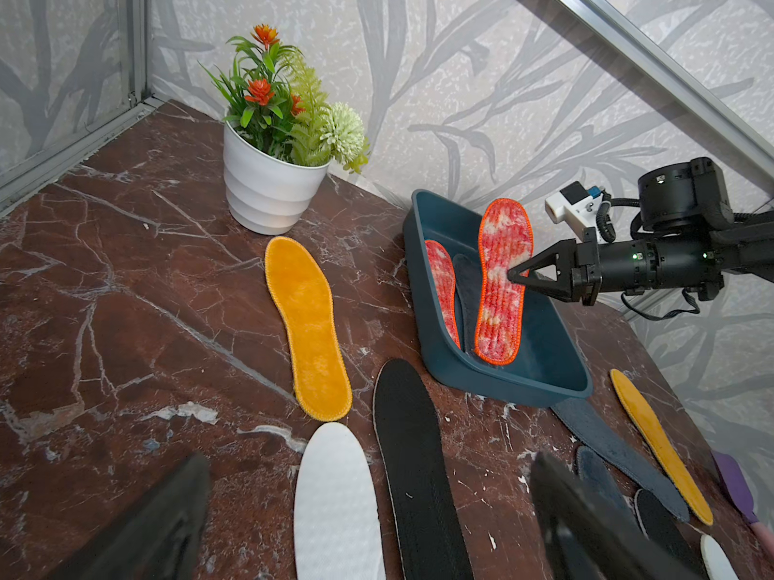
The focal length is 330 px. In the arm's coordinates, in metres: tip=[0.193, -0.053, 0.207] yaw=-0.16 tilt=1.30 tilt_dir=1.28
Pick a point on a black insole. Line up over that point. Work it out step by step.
Black insole: pixel (433, 552)
Spot straight below the gripper: (237, 571)
Offset right in the picture ≈ 0.156 m
Offset up in the picture ≈ 0.019 m
Picture right, in the arm's axes = (cos(yaw), sin(yaw)) = (cos(-0.16), sin(-0.16)) = (0.987, -0.159)
Picture up, in the arm's axes = (-sin(yaw), cos(yaw)) = (0.159, 0.987)
Move = offset right × picture right + offset up × picture up = 0.156 × (0.987, -0.159) + 0.019 × (0.159, 0.987) = (0.157, -0.006) m
Target = tip + move = (0.193, -0.053) + (0.157, -0.006) = (0.350, -0.059) m
Distance to move = √(0.157² + (-0.006)²) = 0.157 m
Lined up to begin with (within 0.02 m)? 0.157 ≥ 0.02, so no
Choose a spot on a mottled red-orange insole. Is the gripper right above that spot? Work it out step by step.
Mottled red-orange insole: pixel (504, 242)
Spot straight below the gripper: (237, 571)
Offset right in the picture ≈ 0.251 m
Offset up in the picture ≈ 0.346 m
Picture right, in the arm's axes = (cos(yaw), sin(yaw)) = (cos(-0.16), sin(-0.16)) = (0.987, -0.159)
Picture up, in the arm's axes = (-sin(yaw), cos(yaw)) = (0.159, 0.987)
Move = offset right × picture right + offset up × picture up = 0.251 × (0.987, -0.159) + 0.346 × (0.159, 0.987) = (0.303, 0.302) m
Target = tip + move = (0.193, -0.053) + (0.303, 0.302) = (0.496, 0.249) m
Distance to move = √(0.303² + 0.302²) = 0.428 m
Lined up (within 0.02 m)? 0.428 ≥ 0.02, so no
